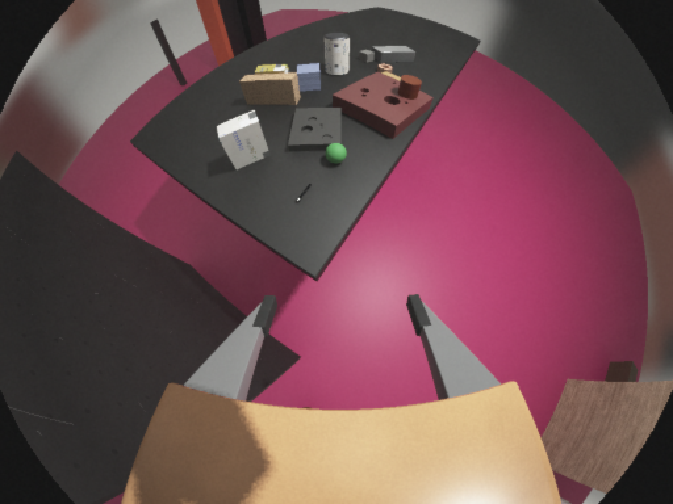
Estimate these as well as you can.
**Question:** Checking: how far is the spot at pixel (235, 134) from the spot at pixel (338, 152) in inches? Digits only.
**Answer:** 7.0

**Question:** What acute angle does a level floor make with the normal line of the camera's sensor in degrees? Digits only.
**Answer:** 72

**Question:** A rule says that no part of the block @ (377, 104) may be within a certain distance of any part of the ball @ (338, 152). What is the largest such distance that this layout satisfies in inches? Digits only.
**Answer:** 4.1

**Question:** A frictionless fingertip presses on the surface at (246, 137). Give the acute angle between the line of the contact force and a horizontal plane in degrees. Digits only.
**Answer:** 0

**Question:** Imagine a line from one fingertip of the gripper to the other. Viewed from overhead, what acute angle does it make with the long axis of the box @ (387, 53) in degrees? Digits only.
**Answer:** 24

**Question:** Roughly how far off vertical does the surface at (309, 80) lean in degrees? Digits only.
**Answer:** 0

